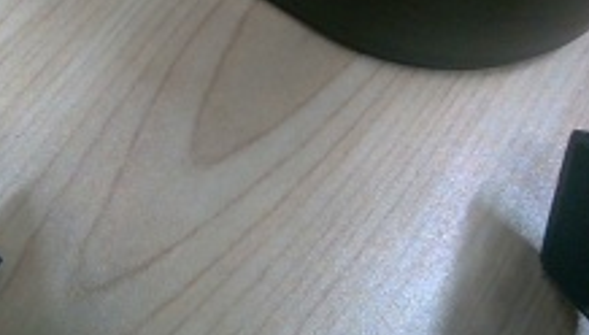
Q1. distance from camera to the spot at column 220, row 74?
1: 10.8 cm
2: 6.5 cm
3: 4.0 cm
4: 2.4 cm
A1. 1

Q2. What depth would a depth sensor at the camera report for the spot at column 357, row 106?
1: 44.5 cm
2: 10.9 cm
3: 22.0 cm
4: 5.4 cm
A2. 2

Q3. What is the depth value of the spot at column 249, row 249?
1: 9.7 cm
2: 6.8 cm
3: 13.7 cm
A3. 1

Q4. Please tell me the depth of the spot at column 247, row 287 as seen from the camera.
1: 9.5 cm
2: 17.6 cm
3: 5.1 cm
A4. 1

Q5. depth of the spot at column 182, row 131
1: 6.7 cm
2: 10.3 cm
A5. 2

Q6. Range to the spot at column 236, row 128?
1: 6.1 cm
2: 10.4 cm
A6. 2

